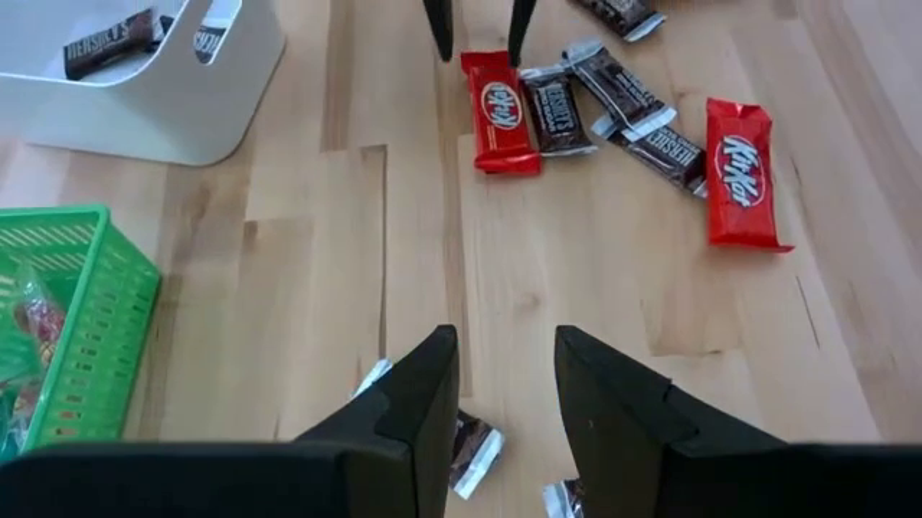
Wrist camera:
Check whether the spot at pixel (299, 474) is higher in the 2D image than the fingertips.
No.
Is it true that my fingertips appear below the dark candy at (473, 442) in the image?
No.
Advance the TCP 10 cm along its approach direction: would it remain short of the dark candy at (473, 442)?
No.
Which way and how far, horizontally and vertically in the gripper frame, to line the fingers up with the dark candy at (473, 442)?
Left by 0.7 cm, down by 9.4 cm.
